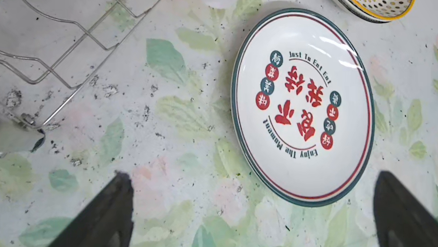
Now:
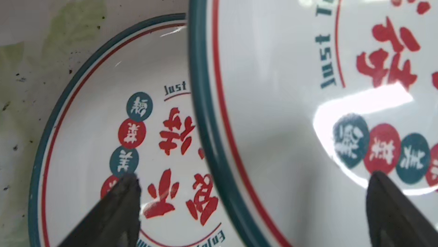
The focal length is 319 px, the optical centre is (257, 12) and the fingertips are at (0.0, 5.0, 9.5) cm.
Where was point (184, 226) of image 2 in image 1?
[295, 136]
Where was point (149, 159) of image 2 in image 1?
[279, 90]
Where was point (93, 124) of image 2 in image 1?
[254, 61]
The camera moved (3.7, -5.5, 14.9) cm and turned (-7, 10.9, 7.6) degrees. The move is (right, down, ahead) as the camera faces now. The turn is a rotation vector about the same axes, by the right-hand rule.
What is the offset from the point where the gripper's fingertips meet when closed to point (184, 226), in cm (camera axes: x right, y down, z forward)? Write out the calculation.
In image 1: (295, 136)
Lens distortion: small
Without the rotation = (295, 136) rotated by (7, -10.9, -7.6) degrees = (247, 90)
Parallax in y = 90 - 226 = -136 px
Pixels from centre = 90 - 12 = 78 px
Depth = (focal length · move down - pixels from centre · move ahead) / parallax = (319 · (-5.5) - 78 · 14.9) / (-136) = (-1754.5 - 1162.2) / (-136) = -2916.7 / (-136) = 21.4 cm
Right of the camera ≈ -4.9 cm
Down from the camera ≈ 13.4 cm
From the fingertips = (right, down, depth) - fingertips = (-4.9, 13.4, 21.4) - (0.0, 5.0, 9.5) = (-4.9, 8.4, 11.9) cm
Between the fingers? no
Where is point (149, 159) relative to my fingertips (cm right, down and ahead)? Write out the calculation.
In image 1: (279, 90)
Lens distortion: small
Without the rotation = (279, 90) rotated by (7, -10.9, -7.6) degrees = (226, 50)
Parallax in y = 50 - 159 = -109 px
Pixels from centre = 50 - 12 = 38 px
Depth = (focal length · move down - pixels from centre · move ahead) / parallax = (319 · (-5.5) - 38 · 14.9) / (-109) = (-1754.5 - 566.2) / (-109) = -2320.7 / (-109) = 21.3 cm
Right of the camera ≈ -7.2 cm
Down from the camera ≈ 9.2 cm
From the fingertips = (right, down, depth) - fingertips = (-7.2, 9.2, 21.3) - (0.0, 5.0, 9.5) = (-7.2, 4.2, 11.8) cm
Between the fingers? no
